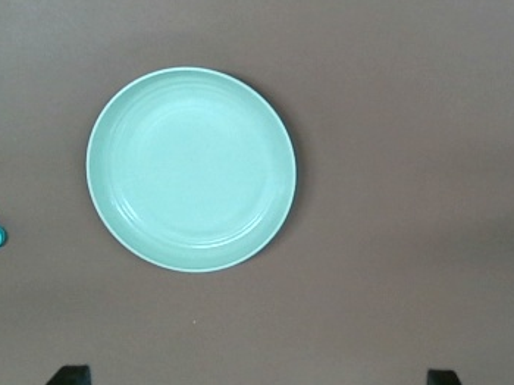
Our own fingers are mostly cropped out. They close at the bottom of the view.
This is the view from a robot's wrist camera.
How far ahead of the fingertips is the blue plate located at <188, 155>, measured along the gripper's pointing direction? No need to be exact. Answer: Still 16 inches.
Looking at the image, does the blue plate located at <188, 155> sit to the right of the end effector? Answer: nope
